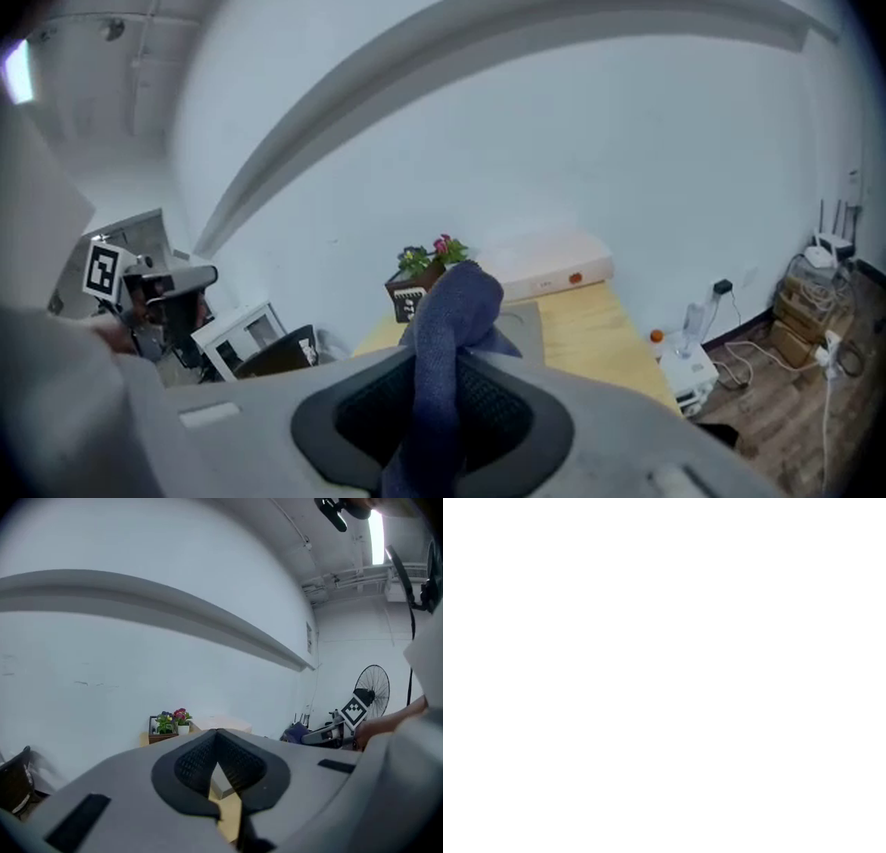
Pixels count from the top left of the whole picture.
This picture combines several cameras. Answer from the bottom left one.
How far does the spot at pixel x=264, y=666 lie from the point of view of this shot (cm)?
112.8
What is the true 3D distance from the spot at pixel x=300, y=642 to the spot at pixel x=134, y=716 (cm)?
197.0
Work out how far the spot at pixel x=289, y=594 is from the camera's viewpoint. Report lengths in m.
1.242
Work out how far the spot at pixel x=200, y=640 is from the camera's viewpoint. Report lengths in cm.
70.3
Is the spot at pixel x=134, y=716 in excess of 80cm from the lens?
no
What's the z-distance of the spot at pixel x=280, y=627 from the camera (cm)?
101.6
